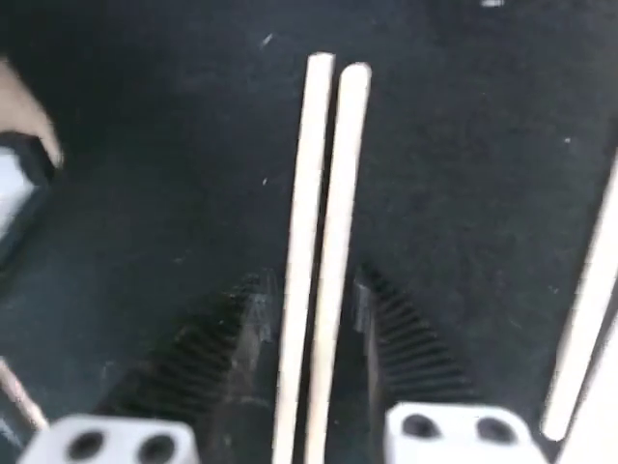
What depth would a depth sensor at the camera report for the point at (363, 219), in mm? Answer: Estimated at 114 millimeters.
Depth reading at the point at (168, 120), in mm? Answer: It's 105 millimeters away.
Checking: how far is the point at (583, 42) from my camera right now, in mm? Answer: Roughly 99 millimeters.
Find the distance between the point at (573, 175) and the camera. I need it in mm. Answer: It's roughly 110 millimeters from the lens.
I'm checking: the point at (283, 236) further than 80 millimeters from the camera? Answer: yep
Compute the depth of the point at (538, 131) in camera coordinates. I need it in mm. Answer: I'd say 106 millimeters.
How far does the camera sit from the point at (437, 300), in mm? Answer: It's about 123 millimeters away.
